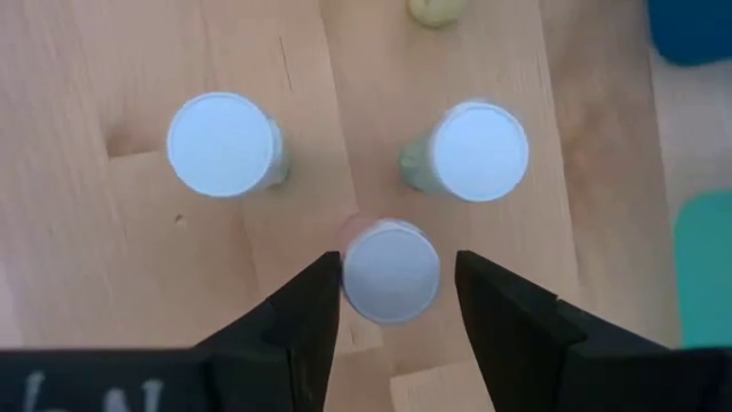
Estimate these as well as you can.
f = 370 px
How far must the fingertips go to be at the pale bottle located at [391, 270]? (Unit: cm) 1.5
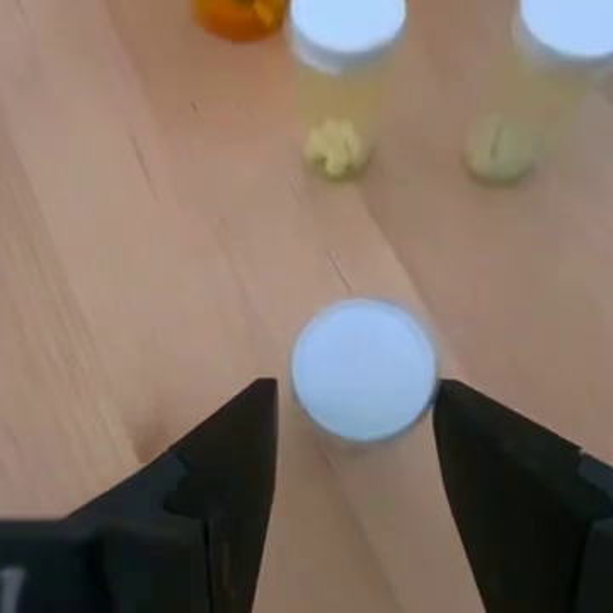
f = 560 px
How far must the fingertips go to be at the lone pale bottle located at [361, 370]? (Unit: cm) 1.1
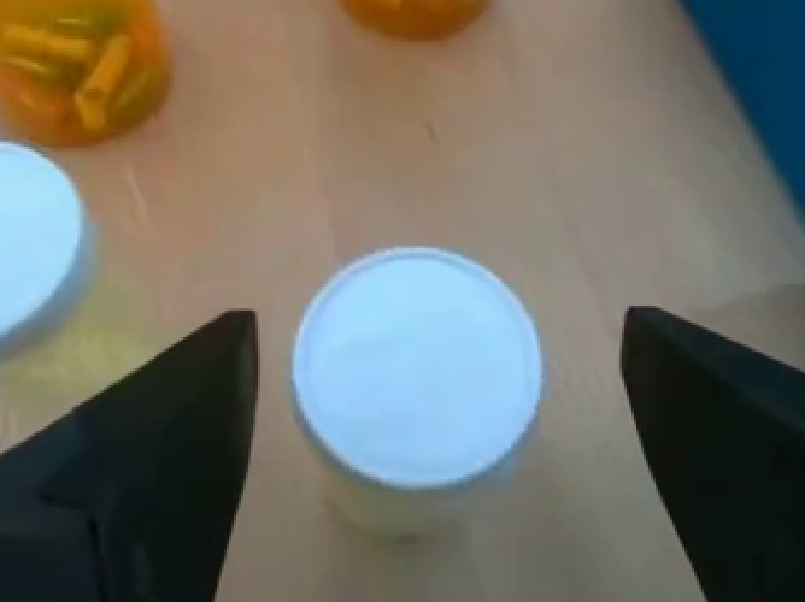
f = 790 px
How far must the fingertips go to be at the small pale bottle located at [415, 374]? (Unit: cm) 2.9
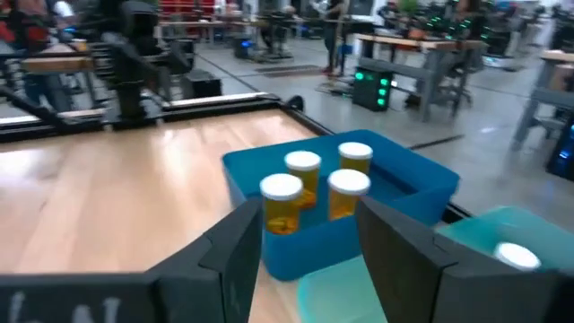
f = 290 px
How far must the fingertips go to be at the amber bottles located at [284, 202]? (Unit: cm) 20.6
